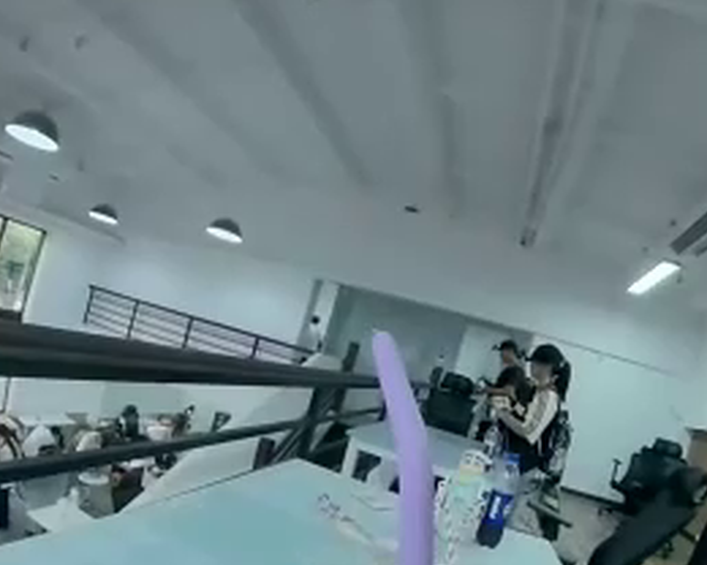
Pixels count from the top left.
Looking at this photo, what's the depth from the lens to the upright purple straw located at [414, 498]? ~0.3 ft
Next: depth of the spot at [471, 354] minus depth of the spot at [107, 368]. ~15.4 ft
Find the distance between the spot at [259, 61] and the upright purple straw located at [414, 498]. ~14.9 ft
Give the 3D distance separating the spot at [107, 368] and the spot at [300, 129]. ~15.3 ft
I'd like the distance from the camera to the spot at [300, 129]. ~16.3 ft
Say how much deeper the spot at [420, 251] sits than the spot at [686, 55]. ~12.2 ft
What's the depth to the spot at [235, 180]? ~21.6 ft
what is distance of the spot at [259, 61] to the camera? ~12.9 ft
